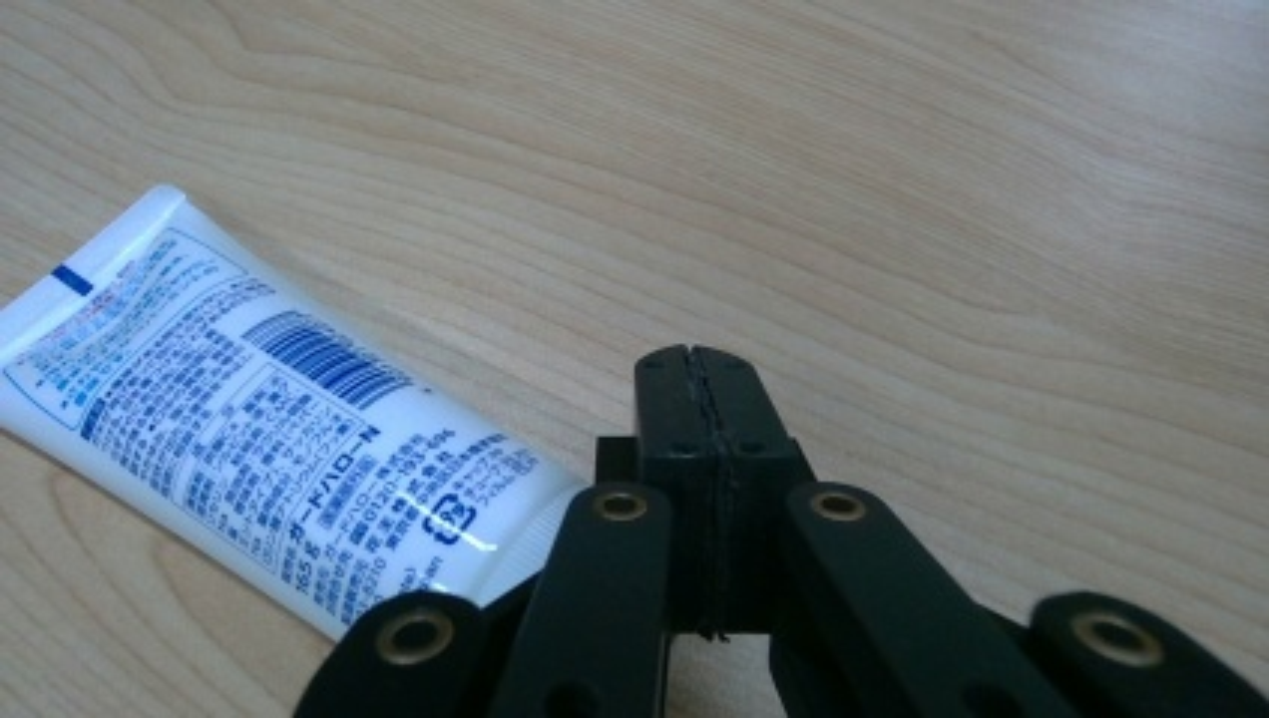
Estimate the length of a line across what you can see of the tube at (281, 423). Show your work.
Real size ~ 4.6 cm
Edge pixels: (195, 543), (348, 333)
Size in the image = sqrt((348 - 195)**2 + (543 - 333)**2) = 260 px
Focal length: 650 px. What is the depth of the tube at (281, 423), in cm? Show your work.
Distance = focal length * real size / size in the image = 650 * 4.6 / 260 = 11.5 cm
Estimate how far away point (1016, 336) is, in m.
0.149
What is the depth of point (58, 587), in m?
0.120
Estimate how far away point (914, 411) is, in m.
0.140
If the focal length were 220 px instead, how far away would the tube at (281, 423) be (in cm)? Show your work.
Distance = focal length * real size / size in the image = 220 * 4.6 / 260 = 3.9 cm
